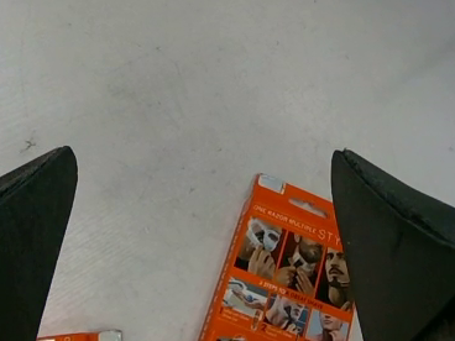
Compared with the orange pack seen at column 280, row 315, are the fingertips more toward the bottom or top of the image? top
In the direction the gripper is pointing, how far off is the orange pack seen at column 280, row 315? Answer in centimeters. 1.9 cm
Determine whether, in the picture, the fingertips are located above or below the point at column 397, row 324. above
